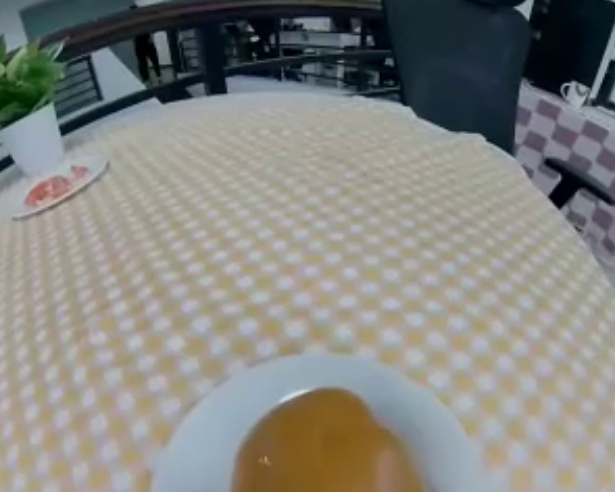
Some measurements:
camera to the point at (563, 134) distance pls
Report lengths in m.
0.985 m
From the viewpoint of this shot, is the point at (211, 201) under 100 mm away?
No
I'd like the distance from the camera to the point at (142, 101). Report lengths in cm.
88.2 cm
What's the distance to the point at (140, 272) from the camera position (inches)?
9.5 in
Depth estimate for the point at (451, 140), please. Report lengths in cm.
45.7 cm
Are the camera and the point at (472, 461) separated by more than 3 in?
Yes
